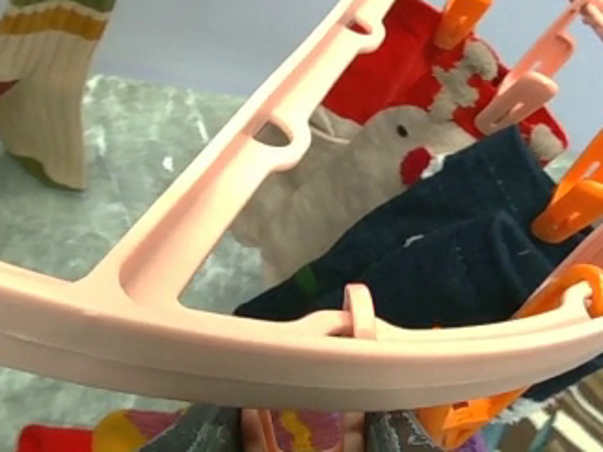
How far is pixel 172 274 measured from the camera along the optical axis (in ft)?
0.359

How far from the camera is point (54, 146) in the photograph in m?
0.571

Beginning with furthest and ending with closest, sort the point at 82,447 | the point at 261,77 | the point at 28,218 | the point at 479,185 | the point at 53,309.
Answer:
the point at 261,77 → the point at 28,218 → the point at 82,447 → the point at 479,185 → the point at 53,309

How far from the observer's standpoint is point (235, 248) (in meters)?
0.657

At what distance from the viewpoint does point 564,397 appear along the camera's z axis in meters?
0.728

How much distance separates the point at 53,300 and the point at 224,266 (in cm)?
55.2

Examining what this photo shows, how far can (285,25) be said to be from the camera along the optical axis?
691 mm

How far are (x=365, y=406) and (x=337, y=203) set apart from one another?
219mm

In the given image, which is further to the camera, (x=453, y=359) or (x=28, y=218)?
(x=28, y=218)

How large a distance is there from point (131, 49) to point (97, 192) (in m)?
0.143

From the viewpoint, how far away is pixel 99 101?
67.0 centimetres

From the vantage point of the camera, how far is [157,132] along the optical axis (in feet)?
2.238

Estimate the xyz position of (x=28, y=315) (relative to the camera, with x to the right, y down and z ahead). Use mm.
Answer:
(-34, 11, 92)

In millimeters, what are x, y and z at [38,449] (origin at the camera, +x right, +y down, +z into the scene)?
(-169, 143, 462)

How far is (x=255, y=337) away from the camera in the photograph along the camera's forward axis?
9.8 cm

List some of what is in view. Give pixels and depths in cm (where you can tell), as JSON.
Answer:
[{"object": "red-and-white sock", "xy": [389, 144], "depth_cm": 31.8}, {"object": "navy sock", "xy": [445, 257]}]

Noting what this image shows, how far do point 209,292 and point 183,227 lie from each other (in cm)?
50.9

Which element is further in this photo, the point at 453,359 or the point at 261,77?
the point at 261,77
